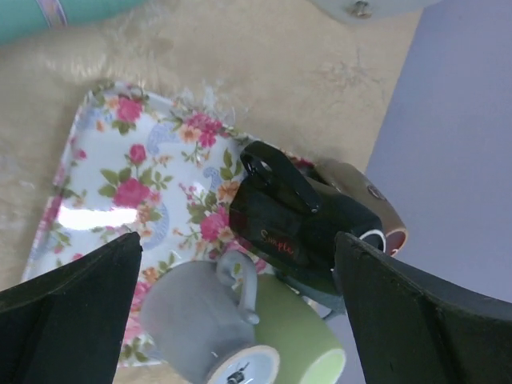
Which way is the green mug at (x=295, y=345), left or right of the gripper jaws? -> Going by the photo, right.
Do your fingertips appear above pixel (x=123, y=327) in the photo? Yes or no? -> Yes.
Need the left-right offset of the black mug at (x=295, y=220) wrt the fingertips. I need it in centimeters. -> 4.3 cm to the right, roughly.
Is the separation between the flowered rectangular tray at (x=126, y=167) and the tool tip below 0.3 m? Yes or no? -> yes
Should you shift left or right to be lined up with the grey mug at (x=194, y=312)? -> Left, judging by the image.
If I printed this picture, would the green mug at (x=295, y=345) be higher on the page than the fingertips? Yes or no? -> No.
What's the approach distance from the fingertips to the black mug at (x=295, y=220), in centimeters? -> Roughly 8.0 cm.
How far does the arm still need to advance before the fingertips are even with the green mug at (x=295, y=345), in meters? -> 0.025 m from the fingertips.
